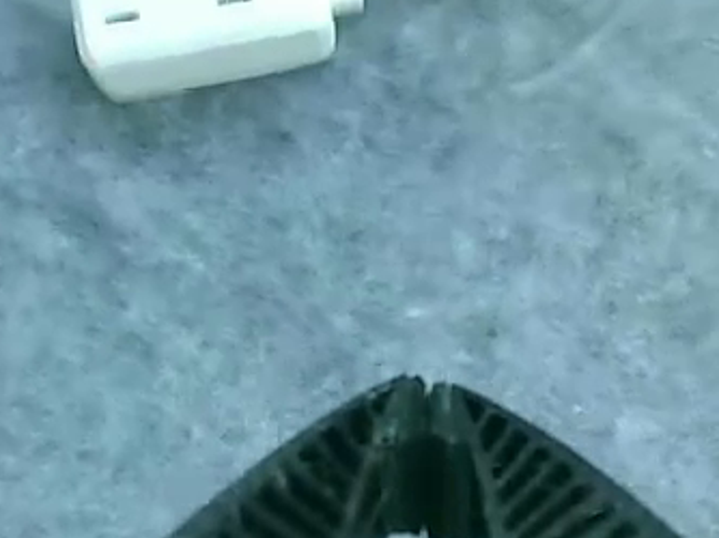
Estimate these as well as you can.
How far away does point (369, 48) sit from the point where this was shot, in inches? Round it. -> Looks like 8 in.
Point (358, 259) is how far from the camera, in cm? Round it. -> That's 21 cm.
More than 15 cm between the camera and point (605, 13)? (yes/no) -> yes
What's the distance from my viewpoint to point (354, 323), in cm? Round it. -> It's 21 cm away.
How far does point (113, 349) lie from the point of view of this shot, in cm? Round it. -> Maybe 21 cm.
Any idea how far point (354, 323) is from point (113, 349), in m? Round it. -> roughly 0.05 m
